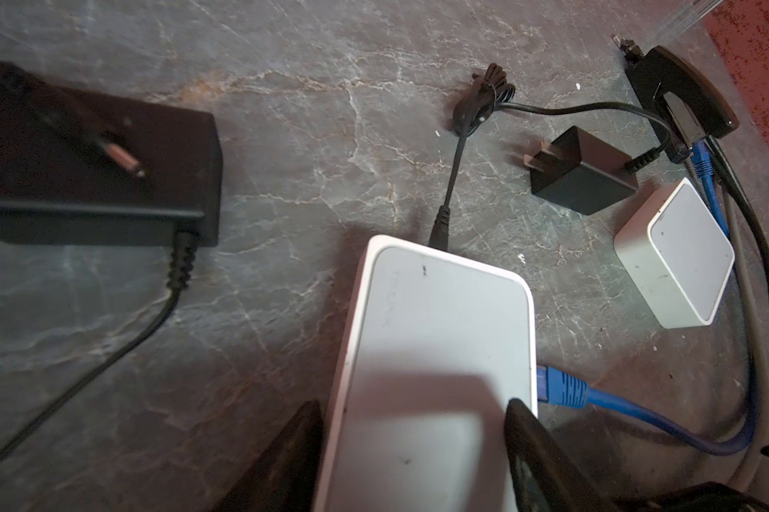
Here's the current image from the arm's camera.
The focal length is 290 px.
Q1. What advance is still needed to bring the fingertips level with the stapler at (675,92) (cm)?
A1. 24.3 cm

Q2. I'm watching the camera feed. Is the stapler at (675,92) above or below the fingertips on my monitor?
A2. above

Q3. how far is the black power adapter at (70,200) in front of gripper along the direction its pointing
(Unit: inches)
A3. 0.3 in

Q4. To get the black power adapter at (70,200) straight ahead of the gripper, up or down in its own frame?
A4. up

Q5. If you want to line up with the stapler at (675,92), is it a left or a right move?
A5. right

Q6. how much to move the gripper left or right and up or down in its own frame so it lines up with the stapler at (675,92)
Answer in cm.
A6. right 25.0 cm, up 8.8 cm

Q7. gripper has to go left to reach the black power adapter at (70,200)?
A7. yes

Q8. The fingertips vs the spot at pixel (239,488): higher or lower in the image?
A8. higher

